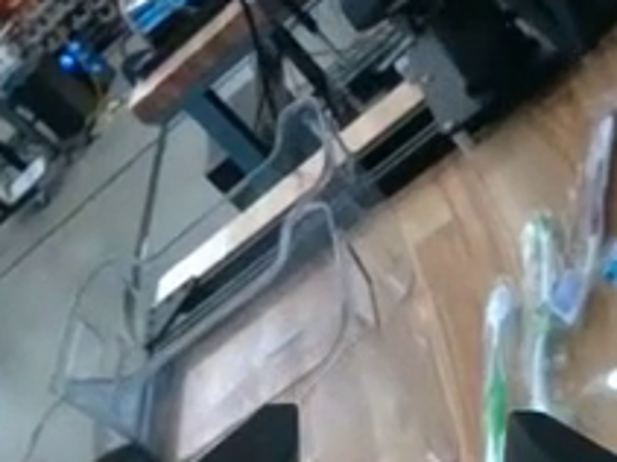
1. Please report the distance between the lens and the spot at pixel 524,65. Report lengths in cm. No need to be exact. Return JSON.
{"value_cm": 71}
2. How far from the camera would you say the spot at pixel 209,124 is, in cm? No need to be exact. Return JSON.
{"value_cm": 195}
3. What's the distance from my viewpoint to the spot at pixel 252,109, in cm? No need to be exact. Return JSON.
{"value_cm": 202}
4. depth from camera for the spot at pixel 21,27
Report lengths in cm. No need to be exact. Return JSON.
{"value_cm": 604}
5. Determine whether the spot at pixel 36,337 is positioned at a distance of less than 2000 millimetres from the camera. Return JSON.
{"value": false}
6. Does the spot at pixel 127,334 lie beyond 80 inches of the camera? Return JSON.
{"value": false}
